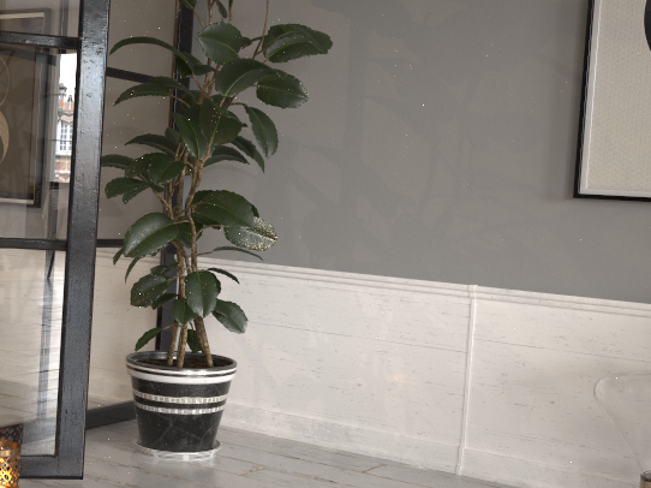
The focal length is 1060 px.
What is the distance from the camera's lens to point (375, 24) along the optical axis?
3.55 metres

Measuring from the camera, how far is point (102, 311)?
11.9 feet

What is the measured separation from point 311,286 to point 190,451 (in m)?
0.73

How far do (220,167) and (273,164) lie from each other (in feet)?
0.75

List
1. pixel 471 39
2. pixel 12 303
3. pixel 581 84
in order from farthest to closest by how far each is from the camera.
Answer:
pixel 471 39
pixel 581 84
pixel 12 303

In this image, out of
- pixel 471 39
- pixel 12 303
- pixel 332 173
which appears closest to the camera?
pixel 12 303

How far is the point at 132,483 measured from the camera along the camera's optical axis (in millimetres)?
2964

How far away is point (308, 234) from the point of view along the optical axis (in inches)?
145

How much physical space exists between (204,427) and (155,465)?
20 centimetres

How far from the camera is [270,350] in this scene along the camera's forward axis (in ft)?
12.3

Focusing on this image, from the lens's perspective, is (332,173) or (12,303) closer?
(12,303)

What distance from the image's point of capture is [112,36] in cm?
355

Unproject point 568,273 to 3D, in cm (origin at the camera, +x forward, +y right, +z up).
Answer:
(323, 73, -9)

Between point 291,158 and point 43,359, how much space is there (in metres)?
1.22

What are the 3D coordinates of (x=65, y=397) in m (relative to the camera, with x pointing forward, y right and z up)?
(2.90, -0.72, -0.42)

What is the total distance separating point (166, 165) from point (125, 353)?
859 millimetres

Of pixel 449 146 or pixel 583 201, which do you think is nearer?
pixel 583 201

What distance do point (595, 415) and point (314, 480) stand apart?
853mm

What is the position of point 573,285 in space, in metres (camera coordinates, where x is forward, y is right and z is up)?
(3.23, 0.74, -0.12)

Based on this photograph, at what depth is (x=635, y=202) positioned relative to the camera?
123 inches

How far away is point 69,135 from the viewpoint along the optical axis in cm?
288

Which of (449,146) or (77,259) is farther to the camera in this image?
(449,146)

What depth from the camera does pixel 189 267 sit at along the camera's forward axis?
3.40 meters
